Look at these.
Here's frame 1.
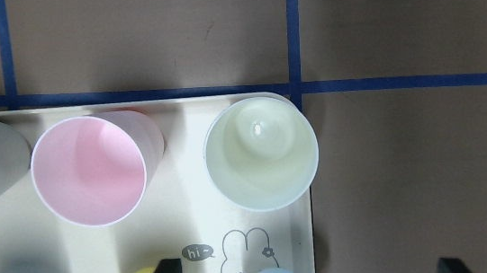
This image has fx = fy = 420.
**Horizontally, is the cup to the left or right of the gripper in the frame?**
left

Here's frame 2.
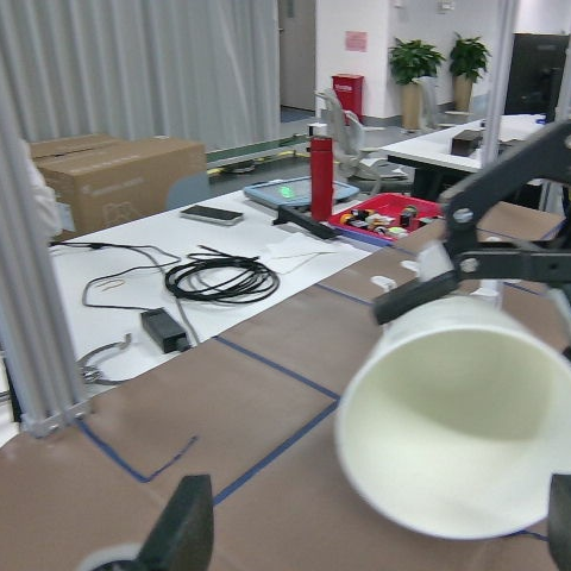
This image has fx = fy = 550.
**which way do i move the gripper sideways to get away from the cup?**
left

